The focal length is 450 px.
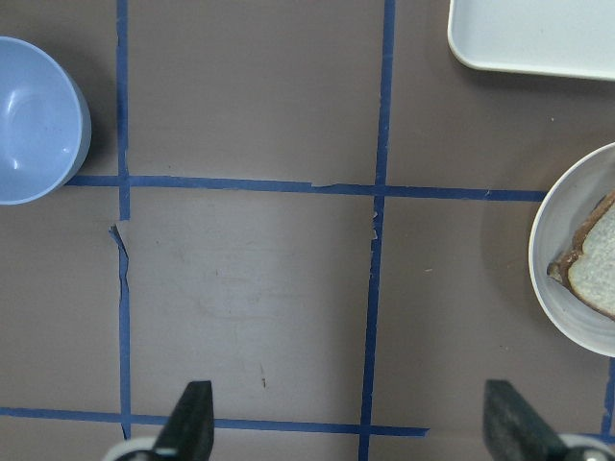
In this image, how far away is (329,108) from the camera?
1.343ft

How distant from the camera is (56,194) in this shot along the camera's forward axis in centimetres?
42.3

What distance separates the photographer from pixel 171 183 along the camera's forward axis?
0.420 m

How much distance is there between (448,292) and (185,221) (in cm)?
26.1

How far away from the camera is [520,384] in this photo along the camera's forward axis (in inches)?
17.35

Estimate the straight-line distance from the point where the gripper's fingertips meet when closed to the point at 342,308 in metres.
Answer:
0.274

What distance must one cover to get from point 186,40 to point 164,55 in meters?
0.024

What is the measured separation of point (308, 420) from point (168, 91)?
34.6cm

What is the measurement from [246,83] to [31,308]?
30.4 cm

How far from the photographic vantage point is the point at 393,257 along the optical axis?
16.78 inches

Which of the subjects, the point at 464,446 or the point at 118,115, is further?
the point at 464,446

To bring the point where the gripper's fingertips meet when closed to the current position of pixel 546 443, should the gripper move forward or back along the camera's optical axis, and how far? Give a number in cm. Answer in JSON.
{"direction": "back", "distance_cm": 5.0}

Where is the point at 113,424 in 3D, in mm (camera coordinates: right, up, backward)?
(-199, -196, -452)

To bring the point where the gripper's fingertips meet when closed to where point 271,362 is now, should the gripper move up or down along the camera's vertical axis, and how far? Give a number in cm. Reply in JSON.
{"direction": "down", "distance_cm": 7.2}

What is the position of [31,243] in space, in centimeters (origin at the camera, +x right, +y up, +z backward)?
(-26.9, -1.1, -42.9)

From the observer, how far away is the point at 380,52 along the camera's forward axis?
40.2cm

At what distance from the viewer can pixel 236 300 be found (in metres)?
0.434

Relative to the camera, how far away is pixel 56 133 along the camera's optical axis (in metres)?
0.408

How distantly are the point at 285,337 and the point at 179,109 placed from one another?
0.239 meters

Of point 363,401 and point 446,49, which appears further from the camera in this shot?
point 363,401

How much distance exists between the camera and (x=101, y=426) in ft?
1.484

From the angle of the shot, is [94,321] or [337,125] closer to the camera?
[337,125]

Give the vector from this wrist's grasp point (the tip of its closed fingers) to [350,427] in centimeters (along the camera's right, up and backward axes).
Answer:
(2.8, -13.9, -28.8)

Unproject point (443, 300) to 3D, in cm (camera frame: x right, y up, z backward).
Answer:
(12.9, -6.6, -43.1)
